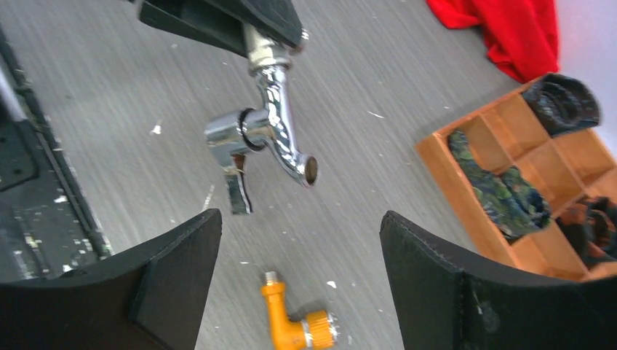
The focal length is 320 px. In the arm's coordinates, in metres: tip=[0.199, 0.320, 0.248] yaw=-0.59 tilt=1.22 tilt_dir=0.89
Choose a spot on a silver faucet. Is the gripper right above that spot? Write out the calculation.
Silver faucet: pixel (247, 130)
Where the gripper would land: (254, 259)
Error right in the image: about -0.025 m
Error up in the image: about 0.055 m
Image right, in the arm's axes = (cos(yaw), sin(yaw)) = (cos(-0.59), sin(-0.59)) = (0.831, -0.556)
Image up, in the arm's axes = (-sin(yaw), cos(yaw)) = (0.556, 0.831)
Move = error right * image right + error up * image up = -0.025 * (0.831, -0.556) + 0.055 * (0.556, 0.831) = (0.010, 0.060) m
New position = tip + move = (0.199, 0.320) + (0.010, 0.060) = (0.209, 0.380) m
Length of the move = sqrt(0.010^2 + 0.060^2) = 0.061 m
Lined up (within 0.02 m)? 0.061 >= 0.02, so no
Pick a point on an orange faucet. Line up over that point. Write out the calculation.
Orange faucet: pixel (311, 333)
Where the gripper would land: (254, 259)
Error right in the image: about 0.059 m
Error up in the image: about -0.076 m
Image right, in the arm's axes = (cos(yaw), sin(yaw)) = (cos(-0.59), sin(-0.59)) = (0.831, -0.556)
Image up, in the arm's axes = (-sin(yaw), cos(yaw)) = (0.556, 0.831)
Move = error right * image right + error up * image up = 0.059 * (0.831, -0.556) + (-0.076) * (0.556, 0.831) = (0.007, -0.096) m
New position = tip + move = (0.199, 0.320) + (0.007, -0.096) = (0.206, 0.224) m
Length of the move = sqrt(0.007^2 + (-0.096)^2) = 0.096 m
Already lined up (within 0.02 m)? 0.096 >= 0.02, so no
